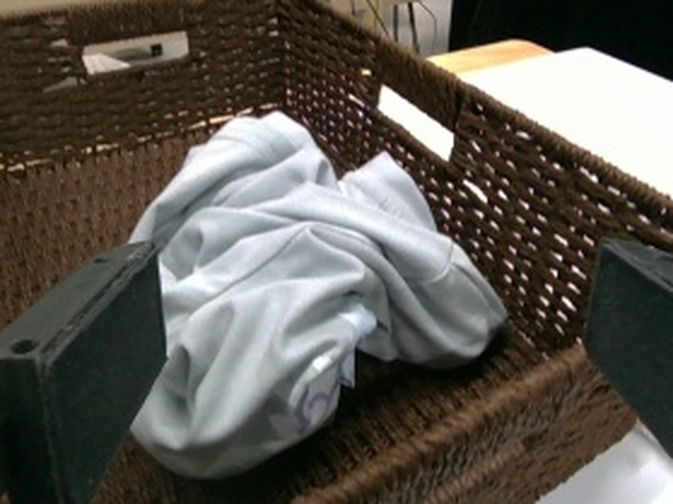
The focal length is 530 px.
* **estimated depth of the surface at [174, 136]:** 41 centimetres.
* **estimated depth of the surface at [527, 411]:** 16 centimetres.
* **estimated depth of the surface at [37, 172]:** 37 centimetres.
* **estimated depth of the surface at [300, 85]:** 41 centimetres.
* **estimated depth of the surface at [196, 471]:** 21 centimetres.
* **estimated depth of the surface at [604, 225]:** 24 centimetres.
